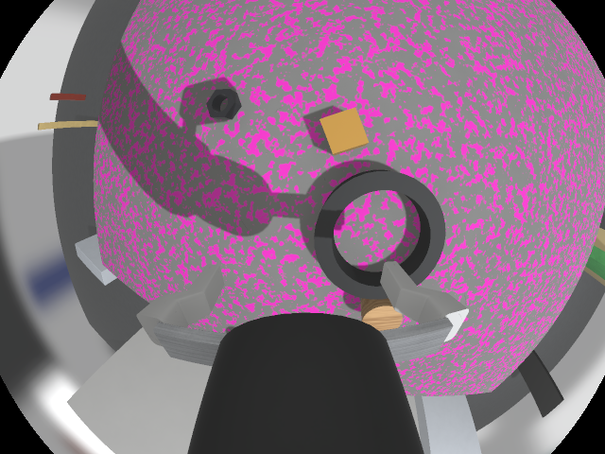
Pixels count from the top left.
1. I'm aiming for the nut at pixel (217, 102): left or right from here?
Left.
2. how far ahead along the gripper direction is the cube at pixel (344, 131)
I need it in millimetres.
~43 millimetres.
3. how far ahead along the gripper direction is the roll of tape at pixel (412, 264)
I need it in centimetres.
~3.4 centimetres.
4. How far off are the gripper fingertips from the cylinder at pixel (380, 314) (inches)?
~3.5 inches.
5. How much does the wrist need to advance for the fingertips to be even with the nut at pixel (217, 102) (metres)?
~0.086 metres.
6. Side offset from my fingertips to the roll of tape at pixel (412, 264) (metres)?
0.091 metres right.
